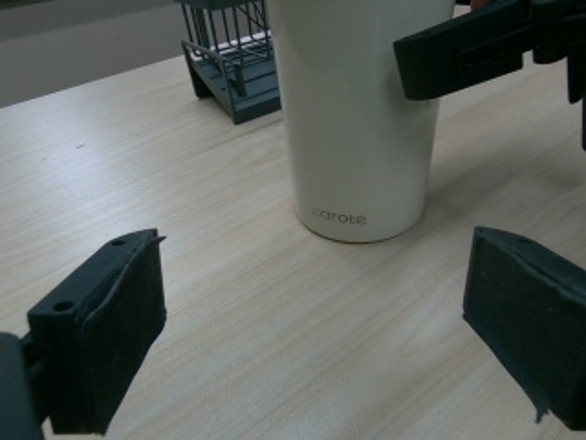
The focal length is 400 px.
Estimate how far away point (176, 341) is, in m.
0.185
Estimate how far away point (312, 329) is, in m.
0.183
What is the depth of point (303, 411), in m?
0.153
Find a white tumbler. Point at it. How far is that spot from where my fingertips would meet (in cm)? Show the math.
Where the fingertips would meet: pixel (317, 246), depth ≈ 11.4 cm
White tumbler: pixel (359, 132), depth ≈ 18.7 cm
Forward = object depth - fingertip depth = 18.7 - 11.4 = 7.3 cm
Right of the fingertips ≈ 2.6 cm
Down from the fingertips ≈ -4.9 cm
Straight-line distance = √(forward² + right² + down²) = √(7.3² + 2.6² + (-4.9)²) = 9.2 cm
